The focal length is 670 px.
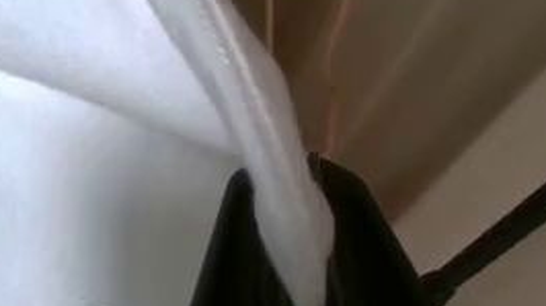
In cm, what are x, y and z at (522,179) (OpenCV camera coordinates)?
(23.9, 2.7, 64.5)

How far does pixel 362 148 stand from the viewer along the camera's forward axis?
0.780m

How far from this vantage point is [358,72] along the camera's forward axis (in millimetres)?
716

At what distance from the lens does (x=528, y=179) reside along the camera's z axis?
641 millimetres

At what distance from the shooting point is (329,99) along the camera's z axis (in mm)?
765

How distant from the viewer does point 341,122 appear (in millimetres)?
777

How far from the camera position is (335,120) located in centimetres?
78.6

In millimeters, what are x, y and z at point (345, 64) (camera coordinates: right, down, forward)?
(76, -93, 721)

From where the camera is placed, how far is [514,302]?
78.3cm

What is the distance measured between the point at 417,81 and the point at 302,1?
146 millimetres

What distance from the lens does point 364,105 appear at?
738 millimetres

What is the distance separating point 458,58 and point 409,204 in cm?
21.4

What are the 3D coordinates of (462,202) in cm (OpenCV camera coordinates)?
(20.3, 5.4, 71.7)

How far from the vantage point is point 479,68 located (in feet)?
2.025
